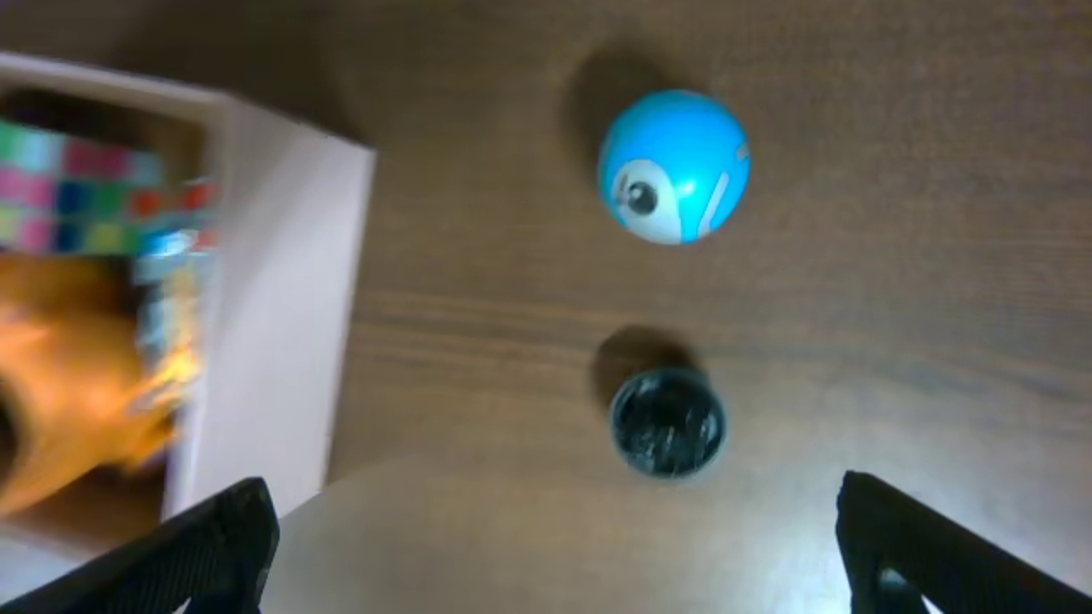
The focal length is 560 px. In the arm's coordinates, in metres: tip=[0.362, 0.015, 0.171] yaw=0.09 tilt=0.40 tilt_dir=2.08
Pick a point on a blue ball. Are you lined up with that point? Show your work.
Blue ball: at (673, 154)
Spot straight below the gripper: (604, 352)
Error right in the picture ≈ 0.028 m
Error up in the picture ≈ 0.084 m
Picture right, in the arm's axes = (cos(yaw), sin(yaw)) = (cos(0.09), sin(0.09)) = (0.996, 0.090)
Picture up, in the arm's axes = (-sin(yaw), cos(yaw)) = (-0.090, 0.996)
Move = error right × picture right + error up × picture up = 0.028 × (0.996, 0.090) + 0.084 × (-0.090, 0.996) = (0.020, 0.086) m
Goal = tip + move = (0.362, 0.015) + (0.020, 0.086) = (0.382, 0.101) m
Length of the move = √(0.020² + 0.086²) = 0.088 m
Lined up (within 0.02 m)? 0.088 ≥ 0.02, so no
